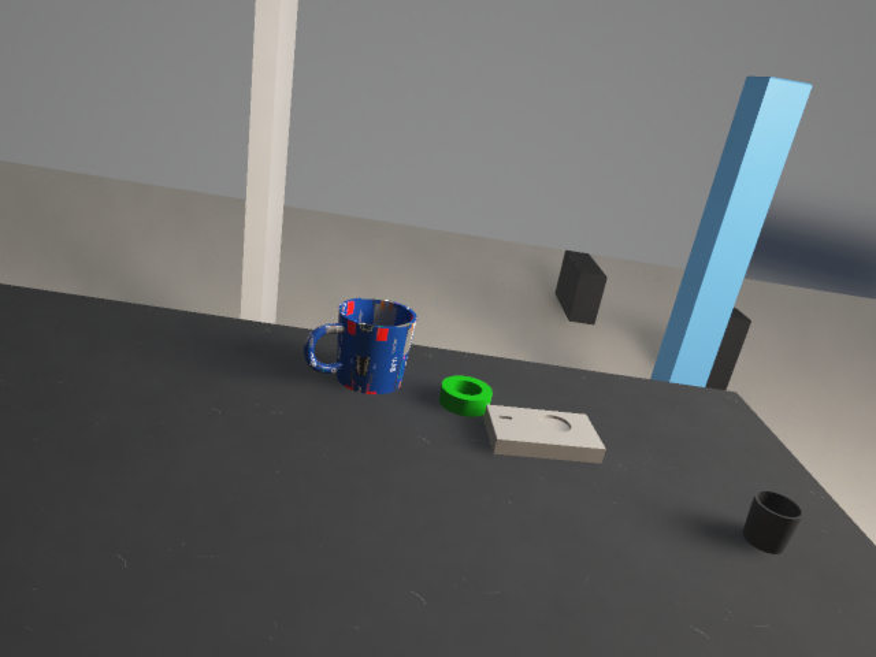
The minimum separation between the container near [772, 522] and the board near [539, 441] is 5.1 inches.
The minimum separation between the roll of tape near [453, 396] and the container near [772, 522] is 10.0 inches.
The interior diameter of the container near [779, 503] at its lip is 1.3 inches.
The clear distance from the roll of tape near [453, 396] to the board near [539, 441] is 0.2 inches.
